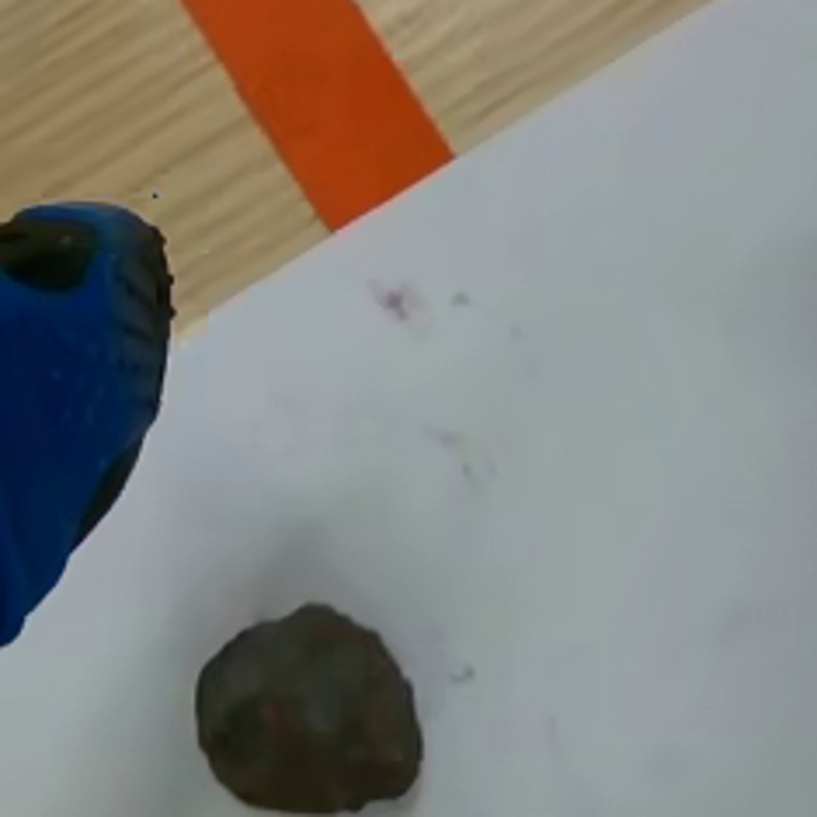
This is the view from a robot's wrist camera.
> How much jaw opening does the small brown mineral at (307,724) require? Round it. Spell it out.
one inch
